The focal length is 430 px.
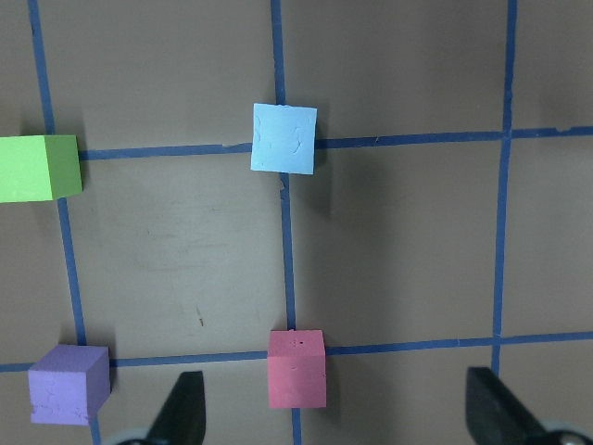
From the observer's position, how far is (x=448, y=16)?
0.43 metres

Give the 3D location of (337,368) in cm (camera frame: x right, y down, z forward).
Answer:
(4.4, 17.2, 50.3)

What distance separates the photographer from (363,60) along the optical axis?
44.0cm

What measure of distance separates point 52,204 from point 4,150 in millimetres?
82

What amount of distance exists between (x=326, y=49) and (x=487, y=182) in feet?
0.73

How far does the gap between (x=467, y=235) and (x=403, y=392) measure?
201 millimetres

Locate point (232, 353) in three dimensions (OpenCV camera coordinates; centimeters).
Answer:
(-7.9, 15.3, 49.7)

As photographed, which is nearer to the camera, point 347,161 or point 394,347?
point 347,161

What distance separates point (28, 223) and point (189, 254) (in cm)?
17.6

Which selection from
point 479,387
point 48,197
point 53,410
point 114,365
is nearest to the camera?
point 479,387

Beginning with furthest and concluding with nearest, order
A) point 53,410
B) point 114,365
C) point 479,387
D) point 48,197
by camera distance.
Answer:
point 114,365
point 53,410
point 48,197
point 479,387

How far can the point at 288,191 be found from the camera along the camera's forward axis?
463 mm

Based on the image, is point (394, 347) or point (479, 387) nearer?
point (479, 387)

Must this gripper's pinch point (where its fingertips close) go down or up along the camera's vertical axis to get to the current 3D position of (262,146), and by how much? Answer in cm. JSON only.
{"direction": "up", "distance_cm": 12.8}

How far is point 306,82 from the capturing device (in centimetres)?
44.3

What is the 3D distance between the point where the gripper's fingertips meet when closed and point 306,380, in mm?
301

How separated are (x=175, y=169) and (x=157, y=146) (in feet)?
0.10

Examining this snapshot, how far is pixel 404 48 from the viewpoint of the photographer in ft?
1.44

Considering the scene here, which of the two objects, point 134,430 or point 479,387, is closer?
point 479,387

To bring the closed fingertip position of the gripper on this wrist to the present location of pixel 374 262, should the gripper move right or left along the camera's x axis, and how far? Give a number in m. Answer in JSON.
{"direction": "right", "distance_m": 0.071}

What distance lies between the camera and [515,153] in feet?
1.51

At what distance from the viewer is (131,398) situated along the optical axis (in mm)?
504

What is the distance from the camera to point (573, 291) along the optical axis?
1.614 feet

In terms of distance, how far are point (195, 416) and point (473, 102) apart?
42.5 centimetres

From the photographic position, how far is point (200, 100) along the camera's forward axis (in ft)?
1.46

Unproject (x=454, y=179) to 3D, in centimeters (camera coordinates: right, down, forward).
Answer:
(16.7, -4.6, 46.5)

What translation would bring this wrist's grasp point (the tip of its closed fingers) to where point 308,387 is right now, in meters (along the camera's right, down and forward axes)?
(-0.004, 0.114, 0.283)
